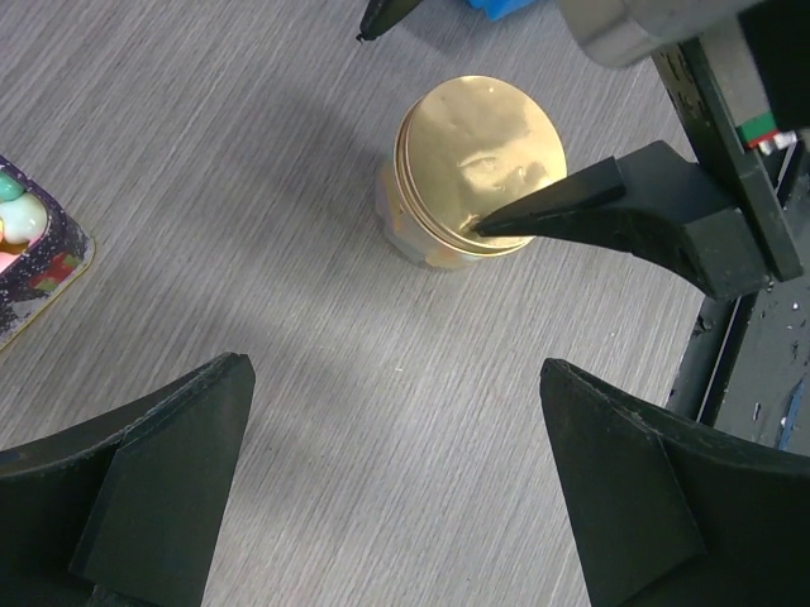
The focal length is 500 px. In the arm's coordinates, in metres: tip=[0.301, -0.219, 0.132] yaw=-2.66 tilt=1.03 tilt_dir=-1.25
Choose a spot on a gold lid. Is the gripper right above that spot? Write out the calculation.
Gold lid: at (479, 148)
Spot straight below the gripper: (337, 368)
Offset right in the image ≈ 0.051 m
Offset up in the image ≈ 0.097 m
Image right, in the arm's axes = (cos(yaw), sin(yaw)) = (cos(-2.66), sin(-2.66)) = (-0.886, -0.463)
Image up, in the arm's axes = (-sin(yaw), cos(yaw)) = (0.463, -0.886)
Move = offset right × image right + offset up × image up = 0.051 × (-0.886, -0.463) + 0.097 × (0.463, -0.886) = (0.000, -0.110) m
Goal = tip + move = (0.301, -0.219) + (0.000, -0.110) = (0.301, -0.329) m
Distance to move = √(0.000² + (-0.110)²) = 0.110 m
Lined up (within 0.02 m)? 0.110 ≥ 0.02, so no
